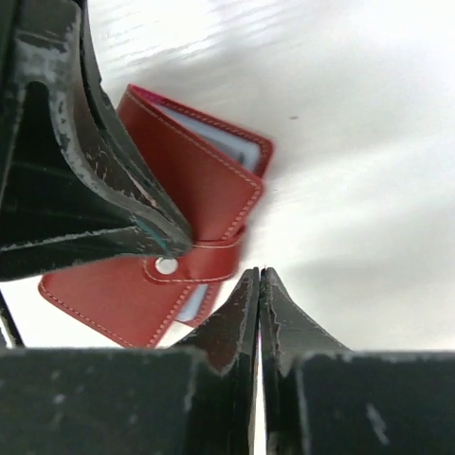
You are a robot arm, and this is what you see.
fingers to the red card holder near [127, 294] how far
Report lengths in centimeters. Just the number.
7.8
